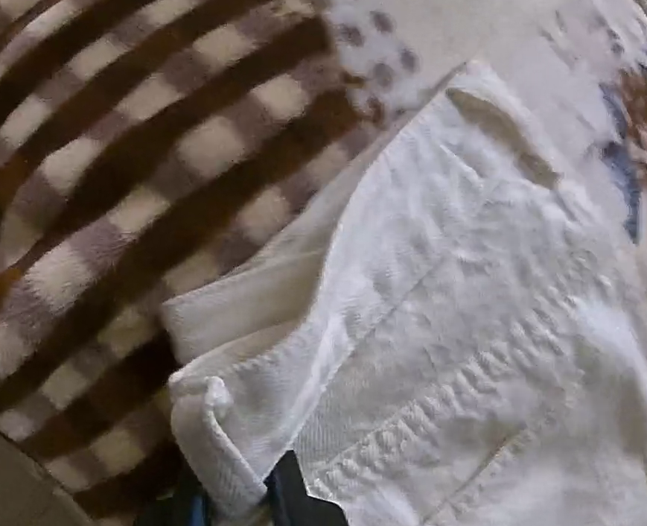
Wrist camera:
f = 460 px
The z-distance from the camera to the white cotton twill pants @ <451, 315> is 13.0 cm.
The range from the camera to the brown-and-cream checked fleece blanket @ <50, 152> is 10.2 cm.
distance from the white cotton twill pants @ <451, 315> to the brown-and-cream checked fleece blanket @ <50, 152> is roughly 12.0 cm
